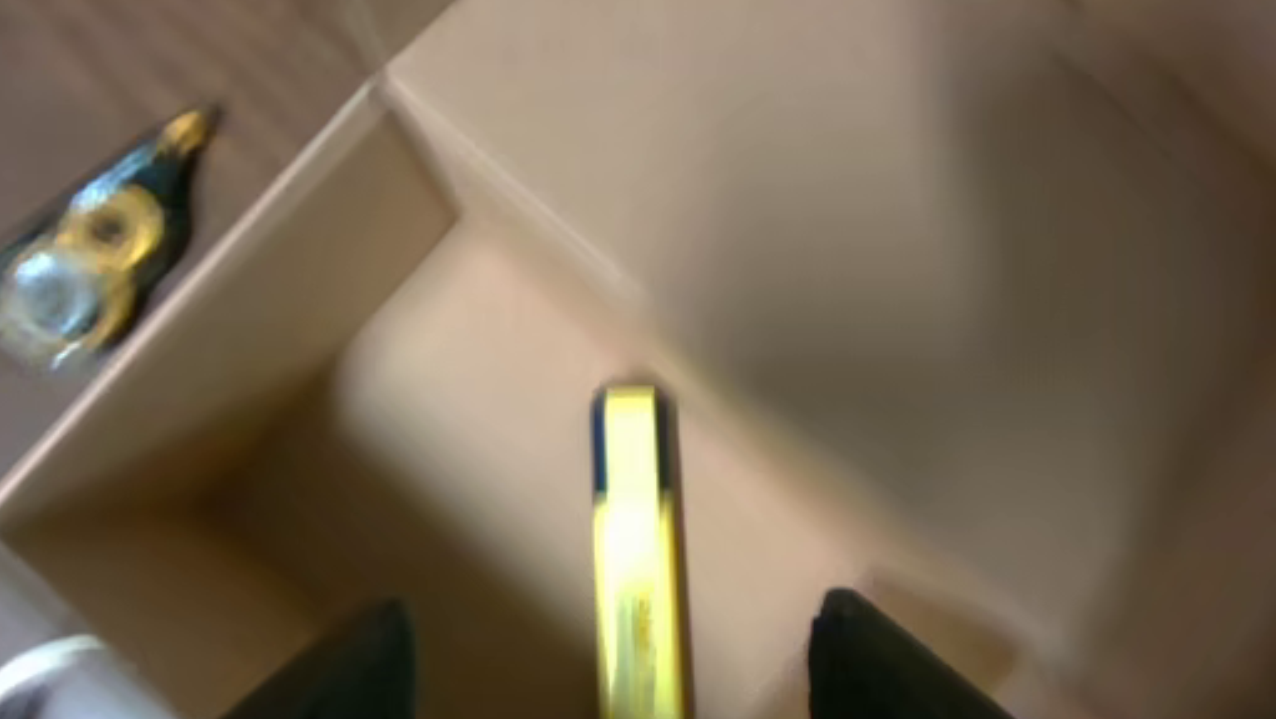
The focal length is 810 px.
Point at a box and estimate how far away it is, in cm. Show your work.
Position in the image: (767, 160)
Edges: (108, 361), (1249, 361)
Span in the image = 1249 − 108 = 1141 px
Actual span ≈ 24.6 cm
Depth = focal length × actual span / span in the image = 810 × 24.6 / 1141 = 17.5 cm
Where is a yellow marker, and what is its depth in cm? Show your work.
Position in the image: (633, 461)
Edges: (597, 580), (679, 576)
Span in the image = √((679 − 597)² + (580 − 576)²) = 82 px
Actual span ≈ 2.6 cm
Depth = focal length × actual span / span in the image = 810 × 2.6 / 82 = 25.7 cm
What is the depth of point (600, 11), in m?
0.18
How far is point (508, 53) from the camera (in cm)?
17.9
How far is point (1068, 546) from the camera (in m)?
0.17
